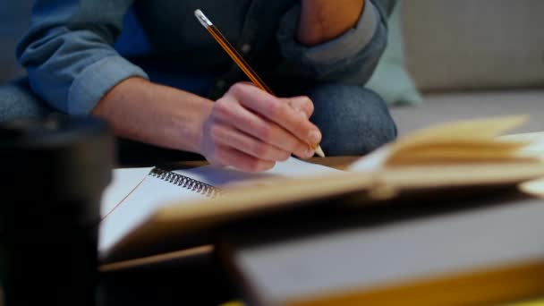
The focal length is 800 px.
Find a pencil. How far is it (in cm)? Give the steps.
Location: (239, 60)
Endpoints: (196, 10), (323, 157)
Span in pixels = √((323 - 196)² + (157 - 10)²) = 194 px
Physical span ≈ 17.5 cm
Depth = focal length · physical span / span in pixels = 800 · 17.5 / 194 = 72.2 cm
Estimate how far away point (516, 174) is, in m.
0.494
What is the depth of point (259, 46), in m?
0.976
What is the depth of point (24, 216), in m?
0.424
